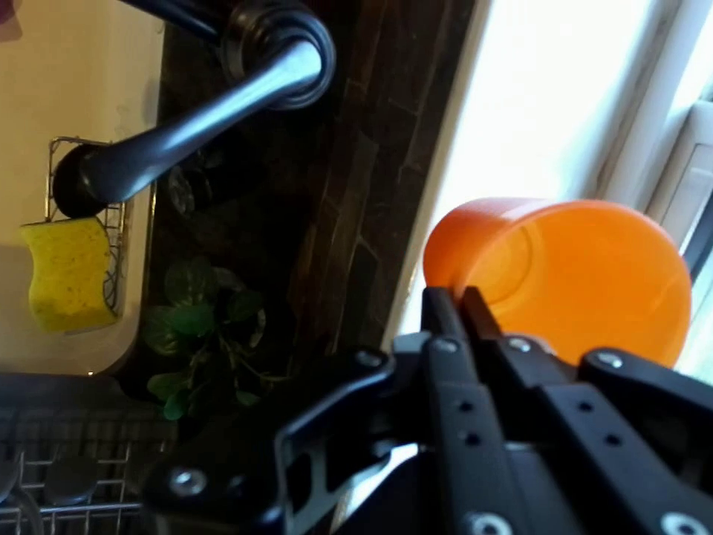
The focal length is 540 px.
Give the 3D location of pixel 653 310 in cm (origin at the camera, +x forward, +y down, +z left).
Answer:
(18.8, 1.5, -10.2)

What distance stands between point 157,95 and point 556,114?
33.9cm

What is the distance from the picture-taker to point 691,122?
10.26 inches

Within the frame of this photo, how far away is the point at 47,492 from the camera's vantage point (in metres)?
0.435

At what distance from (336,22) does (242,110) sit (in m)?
0.276

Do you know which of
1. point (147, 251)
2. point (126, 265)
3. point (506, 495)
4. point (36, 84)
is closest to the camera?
point (506, 495)

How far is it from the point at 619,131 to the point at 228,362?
342mm

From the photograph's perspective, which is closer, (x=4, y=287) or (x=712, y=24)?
(x=712, y=24)

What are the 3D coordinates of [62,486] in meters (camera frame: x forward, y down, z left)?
(0.441, 0.178, 0.240)

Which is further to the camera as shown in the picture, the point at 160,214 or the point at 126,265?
the point at 126,265

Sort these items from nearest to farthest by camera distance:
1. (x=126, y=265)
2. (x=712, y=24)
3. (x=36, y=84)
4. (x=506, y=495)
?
1. (x=506, y=495)
2. (x=712, y=24)
3. (x=126, y=265)
4. (x=36, y=84)

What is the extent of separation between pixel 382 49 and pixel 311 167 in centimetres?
16.0

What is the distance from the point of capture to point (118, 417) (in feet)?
1.778

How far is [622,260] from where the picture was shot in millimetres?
190

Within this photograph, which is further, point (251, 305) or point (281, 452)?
point (251, 305)

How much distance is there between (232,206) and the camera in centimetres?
51.5

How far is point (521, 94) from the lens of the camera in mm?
252

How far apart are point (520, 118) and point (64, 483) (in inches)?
17.46

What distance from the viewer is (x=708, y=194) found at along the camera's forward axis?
0.252 metres

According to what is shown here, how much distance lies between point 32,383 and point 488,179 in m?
0.464

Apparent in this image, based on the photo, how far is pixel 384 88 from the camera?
0.378m

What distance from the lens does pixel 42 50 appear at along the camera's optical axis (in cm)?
59.6

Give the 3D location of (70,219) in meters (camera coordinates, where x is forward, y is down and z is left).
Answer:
(0.544, -0.048, 0.287)
